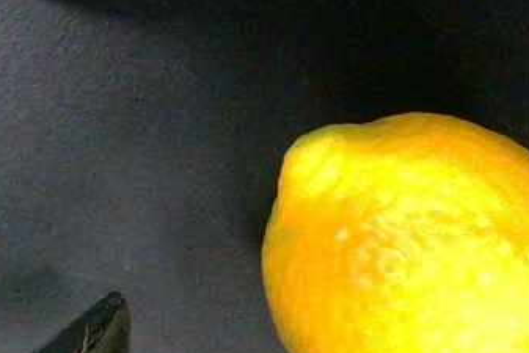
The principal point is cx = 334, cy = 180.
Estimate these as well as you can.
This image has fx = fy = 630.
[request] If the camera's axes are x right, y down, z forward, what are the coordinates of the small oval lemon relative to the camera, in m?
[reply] (0.017, 0.018, 0.094)
